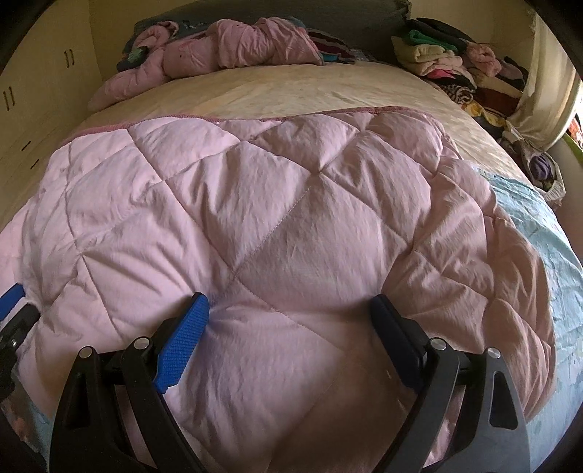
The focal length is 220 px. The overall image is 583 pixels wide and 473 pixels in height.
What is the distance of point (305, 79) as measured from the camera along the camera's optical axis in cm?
57.5

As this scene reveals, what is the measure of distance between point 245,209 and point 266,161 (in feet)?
0.115

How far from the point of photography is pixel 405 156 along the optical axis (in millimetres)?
137

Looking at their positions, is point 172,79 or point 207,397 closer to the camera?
point 207,397

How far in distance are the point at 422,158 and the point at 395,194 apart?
5.5 centimetres

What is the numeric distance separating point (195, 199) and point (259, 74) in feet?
2.601

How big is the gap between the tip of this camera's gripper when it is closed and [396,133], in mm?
151

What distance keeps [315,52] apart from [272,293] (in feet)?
3.492

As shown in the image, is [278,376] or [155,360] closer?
[155,360]

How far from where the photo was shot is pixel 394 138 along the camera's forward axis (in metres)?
0.149

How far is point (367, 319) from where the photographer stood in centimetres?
9.7

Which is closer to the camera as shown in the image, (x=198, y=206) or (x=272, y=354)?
(x=272, y=354)

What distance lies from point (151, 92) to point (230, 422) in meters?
1.220

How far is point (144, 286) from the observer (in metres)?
0.090

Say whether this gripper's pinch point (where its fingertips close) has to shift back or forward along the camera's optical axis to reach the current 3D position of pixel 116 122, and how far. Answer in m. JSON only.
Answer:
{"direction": "forward", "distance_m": 0.395}

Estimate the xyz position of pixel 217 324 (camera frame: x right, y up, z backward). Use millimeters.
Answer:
(-35, -41, -97)

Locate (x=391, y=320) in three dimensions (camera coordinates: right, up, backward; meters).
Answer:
(0.042, -0.034, -0.081)

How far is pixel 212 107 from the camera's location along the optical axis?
0.414 meters

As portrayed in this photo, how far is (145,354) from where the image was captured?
0.058m

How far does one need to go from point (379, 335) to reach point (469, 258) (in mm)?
67

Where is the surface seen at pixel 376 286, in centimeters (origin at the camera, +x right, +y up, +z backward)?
(4.3, -2.4, -10.3)

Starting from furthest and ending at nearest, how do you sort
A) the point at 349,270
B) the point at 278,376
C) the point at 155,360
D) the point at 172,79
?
the point at 172,79, the point at 349,270, the point at 278,376, the point at 155,360

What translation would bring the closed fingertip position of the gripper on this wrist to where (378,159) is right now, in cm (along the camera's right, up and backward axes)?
(5.6, 8.8, -0.2)

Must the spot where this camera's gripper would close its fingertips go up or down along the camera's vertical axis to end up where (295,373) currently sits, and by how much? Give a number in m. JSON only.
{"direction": "down", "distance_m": 0.021}

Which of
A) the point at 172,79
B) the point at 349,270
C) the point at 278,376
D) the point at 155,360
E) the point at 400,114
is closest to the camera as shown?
the point at 155,360

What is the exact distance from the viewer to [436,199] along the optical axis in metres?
0.121

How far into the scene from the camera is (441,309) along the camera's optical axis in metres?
0.085
